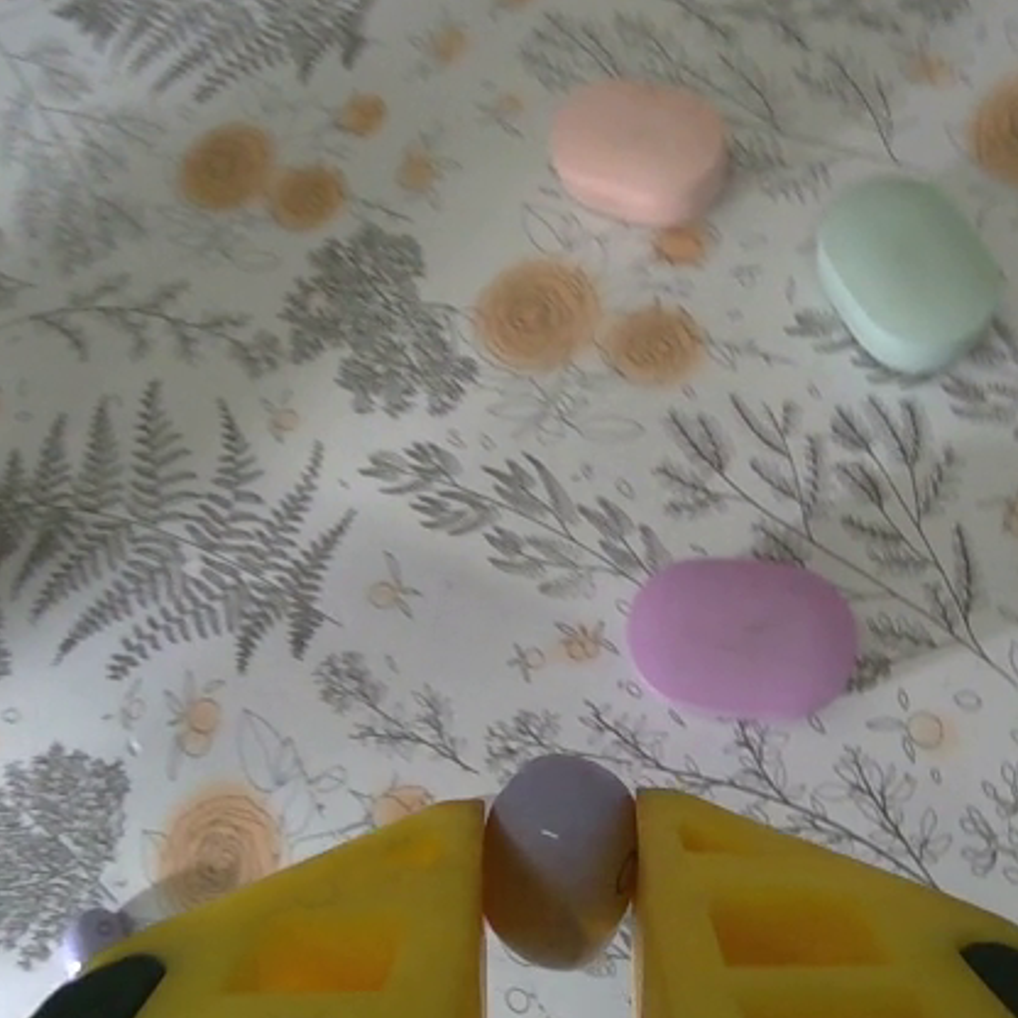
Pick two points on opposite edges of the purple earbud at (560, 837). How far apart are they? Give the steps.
Real size ~ 2.0 cm
Edges: (560, 754), (560, 967)
Apparent size = 967 - 754 = 213 px
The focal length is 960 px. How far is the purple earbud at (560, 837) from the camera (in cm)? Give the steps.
Depth = focal length * real size / apparent size = 960 * 2.0 / 213 = 9.0 cm
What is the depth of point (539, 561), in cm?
29.0
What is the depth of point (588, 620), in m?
0.281
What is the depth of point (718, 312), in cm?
30.6
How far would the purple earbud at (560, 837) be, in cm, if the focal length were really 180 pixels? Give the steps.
Depth = focal length * real size / apparent size = 180 * 2.0 / 213 = 1.7 cm
